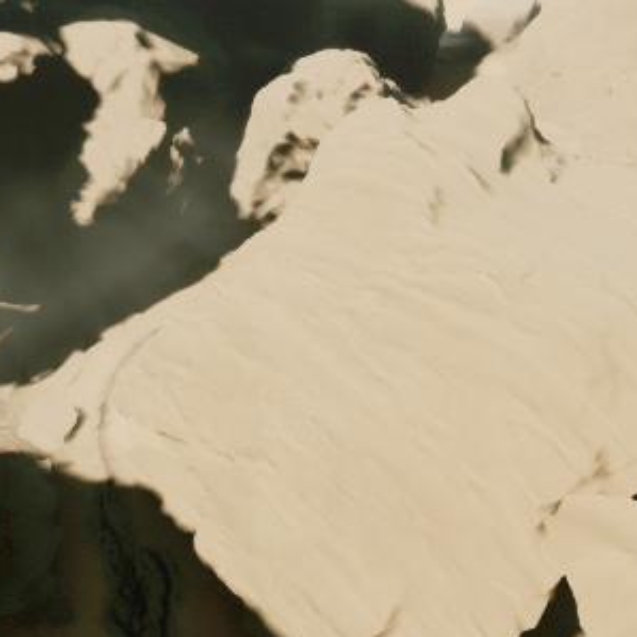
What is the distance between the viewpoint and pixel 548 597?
970 inches

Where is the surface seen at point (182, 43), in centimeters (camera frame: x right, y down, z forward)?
(-1073, -2200, 5333)

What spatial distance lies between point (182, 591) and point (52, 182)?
29326mm

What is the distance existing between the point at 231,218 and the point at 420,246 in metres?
26.0

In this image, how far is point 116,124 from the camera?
48.5m

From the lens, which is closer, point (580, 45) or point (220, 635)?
point (220, 635)

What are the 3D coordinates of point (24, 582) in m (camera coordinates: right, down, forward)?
(-12.52, 11.18, 30.91)

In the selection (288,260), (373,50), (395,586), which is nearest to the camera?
(395,586)

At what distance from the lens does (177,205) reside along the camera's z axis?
5016cm

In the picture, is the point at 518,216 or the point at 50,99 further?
the point at 50,99

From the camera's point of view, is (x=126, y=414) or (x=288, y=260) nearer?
(x=288, y=260)

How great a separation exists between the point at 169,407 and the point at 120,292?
1949 cm

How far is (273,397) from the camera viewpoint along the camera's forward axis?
28.8m

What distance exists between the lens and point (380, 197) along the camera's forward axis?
33424 millimetres

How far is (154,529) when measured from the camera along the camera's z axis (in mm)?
34695

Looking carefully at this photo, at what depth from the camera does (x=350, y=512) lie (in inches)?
995

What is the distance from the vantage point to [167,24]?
175 ft

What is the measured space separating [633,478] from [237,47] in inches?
1987

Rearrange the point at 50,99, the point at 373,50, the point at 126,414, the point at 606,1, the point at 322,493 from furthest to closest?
the point at 373,50 > the point at 606,1 > the point at 50,99 > the point at 126,414 > the point at 322,493

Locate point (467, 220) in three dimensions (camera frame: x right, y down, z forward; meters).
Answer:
(7.11, -4.73, 31.65)

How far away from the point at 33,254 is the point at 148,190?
914 cm

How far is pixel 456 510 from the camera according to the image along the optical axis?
981 inches

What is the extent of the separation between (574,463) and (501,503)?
2967 millimetres
